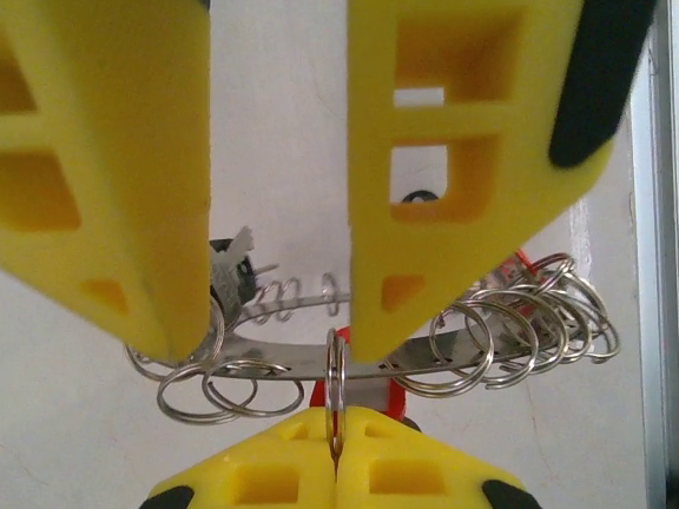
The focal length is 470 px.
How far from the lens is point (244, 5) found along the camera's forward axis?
0.235 m

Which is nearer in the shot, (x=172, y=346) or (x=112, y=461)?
(x=172, y=346)

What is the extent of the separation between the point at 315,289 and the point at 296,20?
0.138 m

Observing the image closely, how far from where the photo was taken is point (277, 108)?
0.240m

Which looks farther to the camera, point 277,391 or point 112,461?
point 112,461

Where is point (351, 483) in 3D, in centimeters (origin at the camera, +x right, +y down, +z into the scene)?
(0.2, 3.1, 6.3)

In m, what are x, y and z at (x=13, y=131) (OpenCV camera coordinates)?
(-0.033, -0.012, 0.046)

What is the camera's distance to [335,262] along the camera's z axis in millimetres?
248

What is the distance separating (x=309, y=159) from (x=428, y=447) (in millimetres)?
189

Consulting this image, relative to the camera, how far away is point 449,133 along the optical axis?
0.147ft

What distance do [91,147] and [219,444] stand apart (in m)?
0.265

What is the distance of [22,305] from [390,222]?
1.006 feet

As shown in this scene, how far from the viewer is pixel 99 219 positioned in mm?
51

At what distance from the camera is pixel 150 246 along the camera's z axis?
0.056 metres

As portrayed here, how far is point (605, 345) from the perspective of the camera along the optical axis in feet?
0.769

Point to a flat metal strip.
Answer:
(285, 359)

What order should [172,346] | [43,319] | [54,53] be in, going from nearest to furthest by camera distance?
[54,53] → [172,346] → [43,319]

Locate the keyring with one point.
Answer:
(334,362)

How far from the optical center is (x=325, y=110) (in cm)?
23.7
